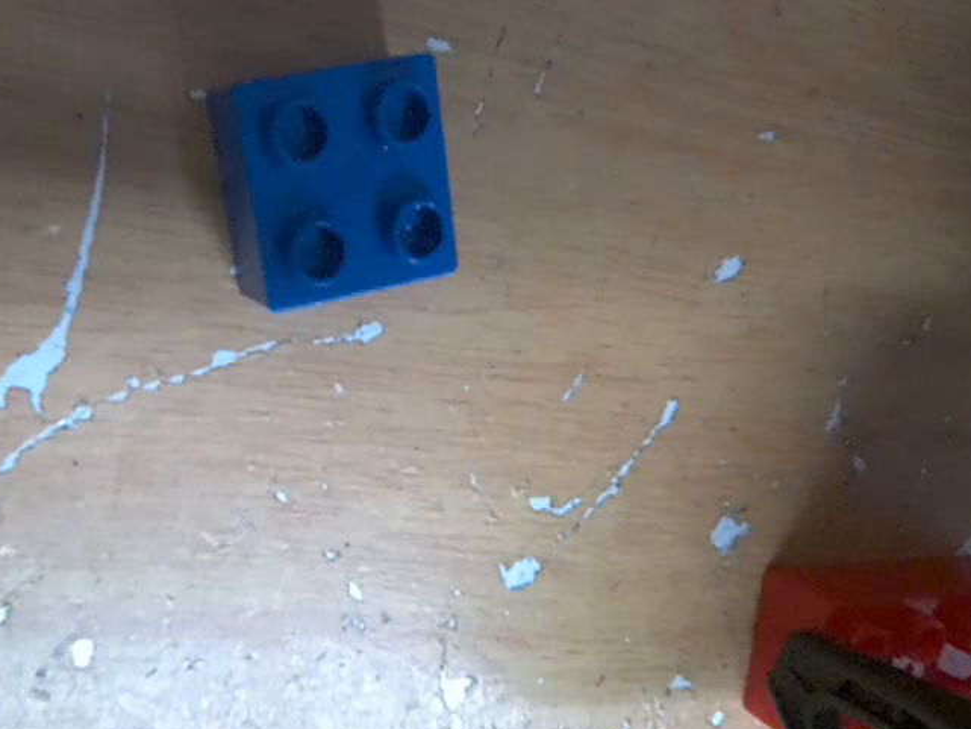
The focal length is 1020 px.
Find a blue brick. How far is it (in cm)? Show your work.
Pixel: (330, 143)
Edge pixels: (227, 203), (446, 166)
Apparent size = sqrt((446 - 227)^2 + (203 - 166)^2) = 222 px
True size: about 3.4 cm
Distance from the camera = focal length * true size / apparent size = 1020 * 3.4 / 222 = 15.6 cm
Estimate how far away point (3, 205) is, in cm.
15.6
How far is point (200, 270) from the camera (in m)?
0.169
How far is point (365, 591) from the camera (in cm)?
19.3
